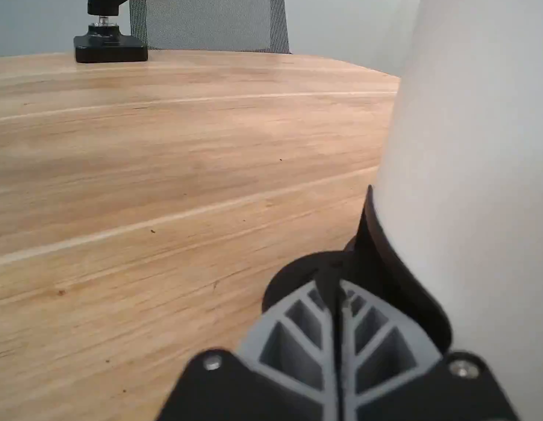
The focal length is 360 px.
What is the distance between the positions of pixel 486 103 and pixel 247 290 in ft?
0.38

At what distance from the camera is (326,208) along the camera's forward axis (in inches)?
8.30

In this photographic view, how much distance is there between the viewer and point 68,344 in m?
0.12

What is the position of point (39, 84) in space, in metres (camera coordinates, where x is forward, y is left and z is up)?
(0.380, 0.254, 0.133)

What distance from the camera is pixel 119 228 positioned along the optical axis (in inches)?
7.10

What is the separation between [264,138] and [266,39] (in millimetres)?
896

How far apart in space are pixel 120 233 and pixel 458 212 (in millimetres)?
154

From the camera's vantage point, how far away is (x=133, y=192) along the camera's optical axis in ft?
0.68

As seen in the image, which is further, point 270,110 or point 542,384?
point 270,110

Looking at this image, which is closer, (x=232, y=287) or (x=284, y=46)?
(x=232, y=287)

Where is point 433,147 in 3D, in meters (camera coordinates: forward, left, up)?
(0.078, -0.038, 0.015)

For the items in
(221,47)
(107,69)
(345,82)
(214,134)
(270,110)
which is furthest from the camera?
(221,47)

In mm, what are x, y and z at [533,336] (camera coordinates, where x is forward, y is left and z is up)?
(60, -51, -26)

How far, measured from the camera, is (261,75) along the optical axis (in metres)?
0.52

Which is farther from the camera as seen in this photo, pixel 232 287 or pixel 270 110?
pixel 270 110

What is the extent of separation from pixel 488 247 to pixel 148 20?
3.401 ft

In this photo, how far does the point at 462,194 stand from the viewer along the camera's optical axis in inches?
2.79

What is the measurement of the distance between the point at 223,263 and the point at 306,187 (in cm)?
8.9

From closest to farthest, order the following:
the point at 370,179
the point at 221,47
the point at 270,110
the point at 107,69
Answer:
the point at 370,179 → the point at 270,110 → the point at 107,69 → the point at 221,47

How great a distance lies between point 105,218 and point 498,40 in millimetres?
182

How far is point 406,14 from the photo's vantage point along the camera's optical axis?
2.24 meters

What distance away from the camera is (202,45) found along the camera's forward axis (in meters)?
0.98

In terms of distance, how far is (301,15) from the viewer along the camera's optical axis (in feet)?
6.31
